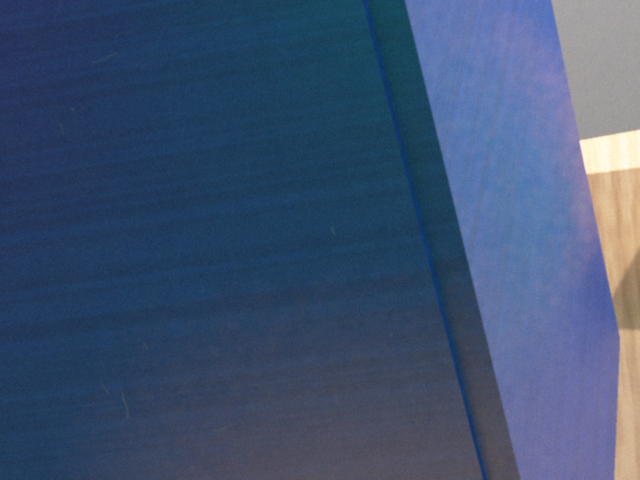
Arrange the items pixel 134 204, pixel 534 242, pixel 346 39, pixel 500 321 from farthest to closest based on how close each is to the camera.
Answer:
pixel 534 242
pixel 500 321
pixel 134 204
pixel 346 39

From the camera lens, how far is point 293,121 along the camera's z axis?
14.96 inches

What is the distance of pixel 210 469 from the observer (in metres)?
0.426

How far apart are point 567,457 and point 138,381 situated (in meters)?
0.129

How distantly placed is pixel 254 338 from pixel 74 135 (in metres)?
0.058

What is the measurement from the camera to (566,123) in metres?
0.584

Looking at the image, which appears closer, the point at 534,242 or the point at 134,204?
the point at 134,204

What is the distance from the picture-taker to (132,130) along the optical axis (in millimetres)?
387

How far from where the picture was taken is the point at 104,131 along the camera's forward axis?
0.388 meters

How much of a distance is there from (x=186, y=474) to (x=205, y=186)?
0.074 metres

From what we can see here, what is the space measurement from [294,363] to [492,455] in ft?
0.158

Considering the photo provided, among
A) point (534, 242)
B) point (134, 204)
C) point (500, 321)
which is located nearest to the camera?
point (134, 204)

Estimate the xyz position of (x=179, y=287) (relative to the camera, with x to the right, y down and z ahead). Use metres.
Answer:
(-0.030, 0.010, 0.404)

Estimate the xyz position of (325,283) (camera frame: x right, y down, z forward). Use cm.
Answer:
(0.1, 0.9, 39.7)

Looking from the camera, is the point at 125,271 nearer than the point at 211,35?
No

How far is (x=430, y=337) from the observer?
0.400m

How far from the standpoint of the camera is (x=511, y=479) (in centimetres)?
41.9

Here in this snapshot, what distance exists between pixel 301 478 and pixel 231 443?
17 mm

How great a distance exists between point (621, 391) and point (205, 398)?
0.773 ft

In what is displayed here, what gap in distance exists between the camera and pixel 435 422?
0.410 meters

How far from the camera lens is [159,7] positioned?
0.372 metres

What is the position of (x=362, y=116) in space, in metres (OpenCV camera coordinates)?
(0.008, -0.024, 0.377)
